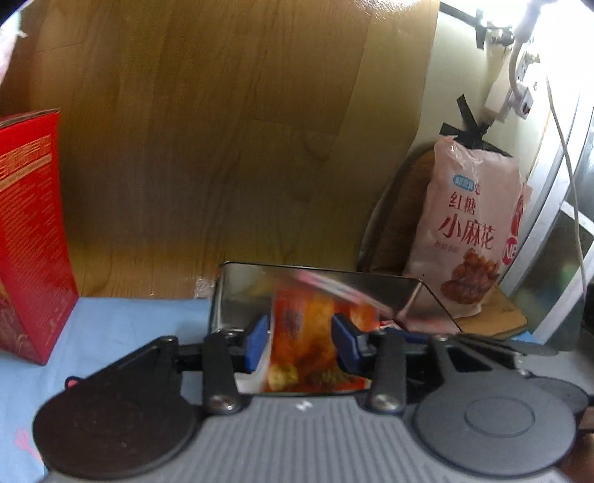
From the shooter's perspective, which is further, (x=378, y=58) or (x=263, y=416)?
(x=378, y=58)

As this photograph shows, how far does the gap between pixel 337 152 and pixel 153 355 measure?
248 mm

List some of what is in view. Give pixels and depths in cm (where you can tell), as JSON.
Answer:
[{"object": "blue sheet", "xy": [123, 320], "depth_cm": 22.4}, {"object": "large pink snack bag", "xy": [472, 223], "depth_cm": 29.6}, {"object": "orange snack packet", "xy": [303, 334]}, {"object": "red box", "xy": [30, 238]}]

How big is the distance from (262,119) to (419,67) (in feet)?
0.59

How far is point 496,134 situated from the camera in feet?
1.12

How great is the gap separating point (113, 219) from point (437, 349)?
0.971ft

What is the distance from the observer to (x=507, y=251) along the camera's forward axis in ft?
1.06

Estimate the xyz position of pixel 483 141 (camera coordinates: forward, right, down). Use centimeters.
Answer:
(32.6, 27.0, -16.7)

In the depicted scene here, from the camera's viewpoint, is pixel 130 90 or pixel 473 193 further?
pixel 473 193

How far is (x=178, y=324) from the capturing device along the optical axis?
0.24 meters

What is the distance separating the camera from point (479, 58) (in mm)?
253

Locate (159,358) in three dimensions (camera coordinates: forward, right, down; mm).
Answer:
(75, -47, 34)

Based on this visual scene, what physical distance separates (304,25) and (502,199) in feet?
1.05

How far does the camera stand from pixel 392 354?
8.0cm

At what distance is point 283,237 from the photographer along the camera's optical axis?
32.1 centimetres

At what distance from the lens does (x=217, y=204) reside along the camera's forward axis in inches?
10.53

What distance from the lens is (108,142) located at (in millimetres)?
192

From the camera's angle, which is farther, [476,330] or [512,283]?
[512,283]
